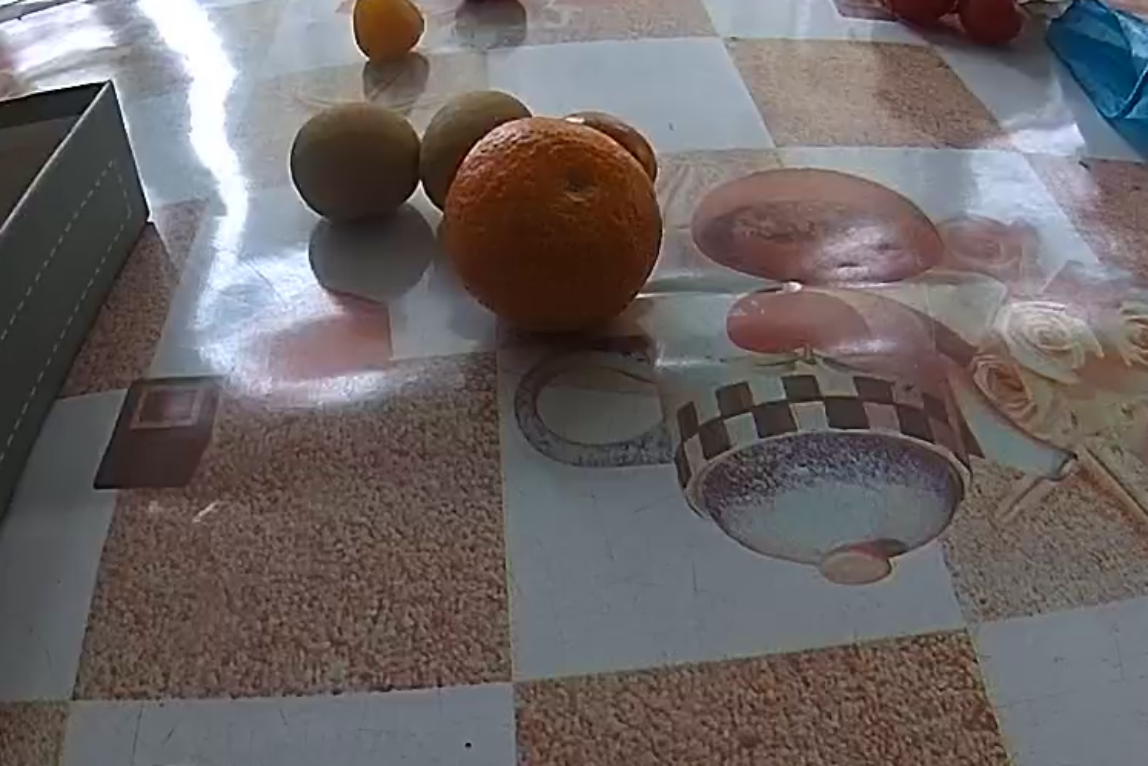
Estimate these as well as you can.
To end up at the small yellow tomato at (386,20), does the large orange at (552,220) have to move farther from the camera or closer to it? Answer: farther
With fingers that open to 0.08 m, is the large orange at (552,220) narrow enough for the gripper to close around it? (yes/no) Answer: yes
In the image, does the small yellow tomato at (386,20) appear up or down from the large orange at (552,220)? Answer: up
